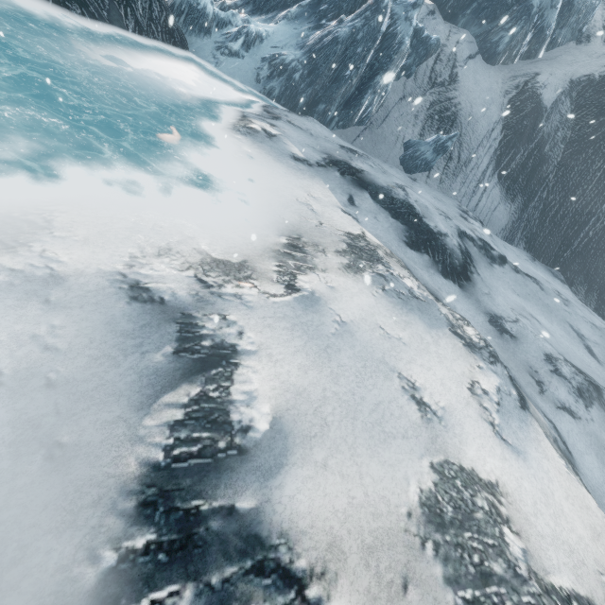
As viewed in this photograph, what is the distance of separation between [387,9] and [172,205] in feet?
44.2

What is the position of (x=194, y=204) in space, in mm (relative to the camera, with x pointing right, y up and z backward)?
(-1472, 1330, -4113)

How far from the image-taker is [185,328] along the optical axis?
244 centimetres

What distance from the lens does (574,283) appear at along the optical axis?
1427 centimetres

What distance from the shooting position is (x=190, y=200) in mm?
4133

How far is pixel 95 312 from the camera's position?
2244 millimetres

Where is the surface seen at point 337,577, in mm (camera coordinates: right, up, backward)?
(191, -1481, -1632)

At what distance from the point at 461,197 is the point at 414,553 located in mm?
13699

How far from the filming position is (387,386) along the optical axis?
2879mm

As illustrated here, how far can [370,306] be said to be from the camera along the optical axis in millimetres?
3717

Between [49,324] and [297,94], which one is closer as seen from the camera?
[49,324]

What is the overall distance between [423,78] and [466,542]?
17.4 metres

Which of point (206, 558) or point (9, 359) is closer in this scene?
point (206, 558)

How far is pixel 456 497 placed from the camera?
2232 millimetres

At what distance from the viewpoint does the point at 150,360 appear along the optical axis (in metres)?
2.17

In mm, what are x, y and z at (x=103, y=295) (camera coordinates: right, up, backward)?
(-1553, 55, -2361)

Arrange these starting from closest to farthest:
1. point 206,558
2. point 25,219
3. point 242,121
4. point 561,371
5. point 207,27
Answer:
point 206,558 → point 25,219 → point 561,371 → point 242,121 → point 207,27

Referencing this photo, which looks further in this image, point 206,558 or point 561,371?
point 561,371

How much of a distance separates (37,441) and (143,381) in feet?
1.94

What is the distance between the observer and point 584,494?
120 inches

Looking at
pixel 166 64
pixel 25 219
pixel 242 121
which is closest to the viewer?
pixel 25 219

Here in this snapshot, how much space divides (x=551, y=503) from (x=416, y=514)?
5.12 ft

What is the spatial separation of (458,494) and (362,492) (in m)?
0.80
